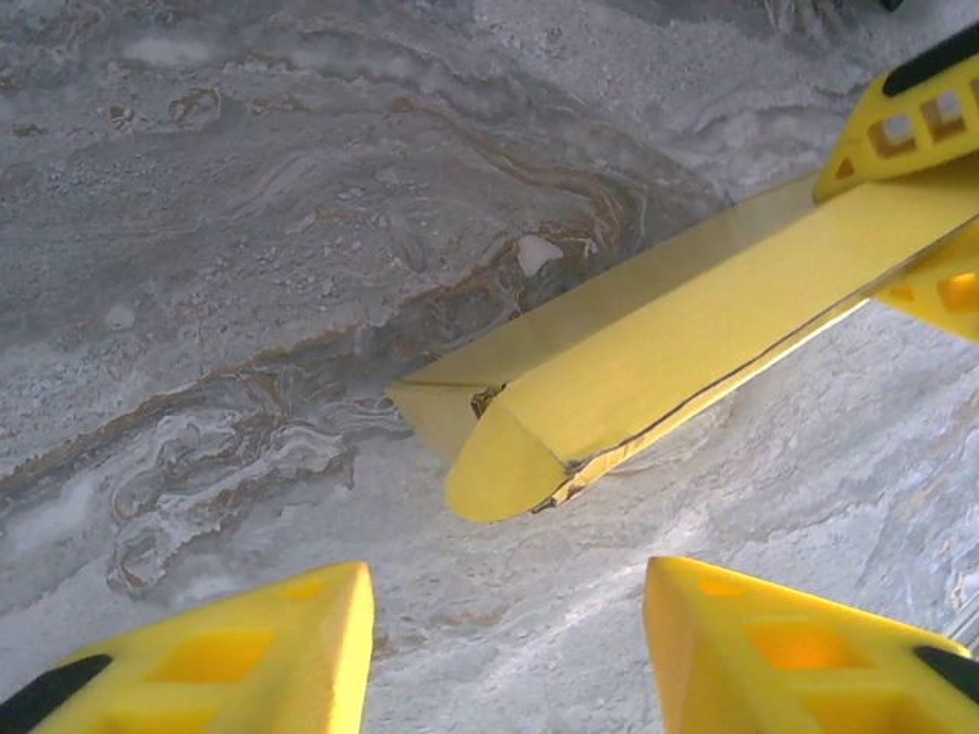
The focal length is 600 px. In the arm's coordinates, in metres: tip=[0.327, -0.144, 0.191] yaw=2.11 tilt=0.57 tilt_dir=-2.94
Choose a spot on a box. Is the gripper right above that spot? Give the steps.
Box: at (658, 367)
Going straight down, the gripper lands at: (422, 482)
Gap right in the picture ≈ 0.036 m
Gap up in the picture ≈ 0.038 m
Picture right, in the arm's axes = (cos(yaw), sin(yaw)) = (cos(2.11), sin(2.11)) = (-0.513, 0.858)
Picture up, in the arm's axes = (-sin(yaw), cos(yaw)) = (-0.858, -0.513)
Move = gap right * picture right + gap up * picture up = 0.036 * (-0.513, 0.858) + 0.038 * (-0.858, -0.513) = (-0.051, 0.011) m
New position = tip + move = (0.327, -0.144) + (-0.051, 0.011) = (0.276, -0.133) m
Distance to move = sqrt((-0.051)^2 + 0.011^2) = 0.052 m
Lined up (within 0.02 m)? 0.052 >= 0.02, so no
